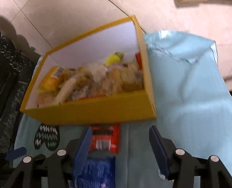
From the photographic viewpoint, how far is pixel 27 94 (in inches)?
11.33

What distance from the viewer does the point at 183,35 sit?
0.298m

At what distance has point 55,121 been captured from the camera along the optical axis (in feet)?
0.938

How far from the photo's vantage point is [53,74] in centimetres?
30.0

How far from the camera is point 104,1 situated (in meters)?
0.287

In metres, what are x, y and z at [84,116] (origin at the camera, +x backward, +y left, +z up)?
(-0.236, 0.062, -0.045)

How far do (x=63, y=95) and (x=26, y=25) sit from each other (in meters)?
0.355

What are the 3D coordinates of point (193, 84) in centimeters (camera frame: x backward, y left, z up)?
(-23.8, -17.2, 2.3)

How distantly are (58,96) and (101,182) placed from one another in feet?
0.690

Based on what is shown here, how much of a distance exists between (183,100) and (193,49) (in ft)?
0.527

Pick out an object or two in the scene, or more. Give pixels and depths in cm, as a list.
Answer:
- orange packet (105, 139): 23.9 cm
- heaped snacks (98, 80): 25.3 cm
- yellow box (90, 110): 20.5 cm
- pale blue cloth (183, 90): 24.3 cm

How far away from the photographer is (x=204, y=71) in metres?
0.240

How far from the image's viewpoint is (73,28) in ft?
1.216

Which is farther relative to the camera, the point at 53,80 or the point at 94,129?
the point at 53,80

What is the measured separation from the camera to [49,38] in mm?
399

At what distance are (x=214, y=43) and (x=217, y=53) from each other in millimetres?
31

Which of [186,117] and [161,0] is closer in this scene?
[186,117]

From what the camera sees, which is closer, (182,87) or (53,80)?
(182,87)
